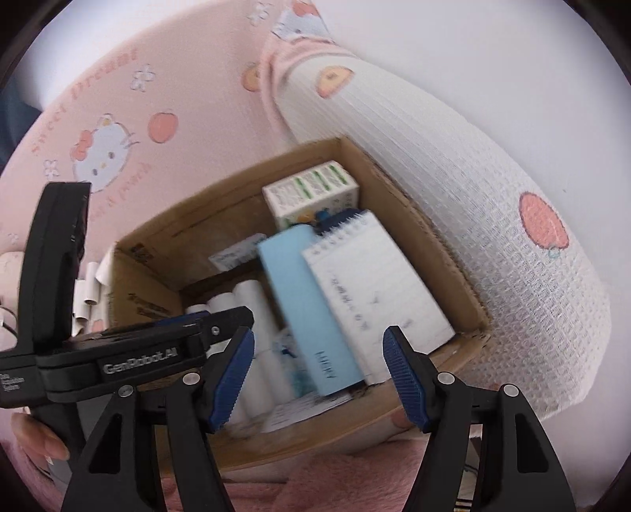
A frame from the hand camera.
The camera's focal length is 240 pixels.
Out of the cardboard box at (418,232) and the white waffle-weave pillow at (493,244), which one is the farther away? Farther: the cardboard box
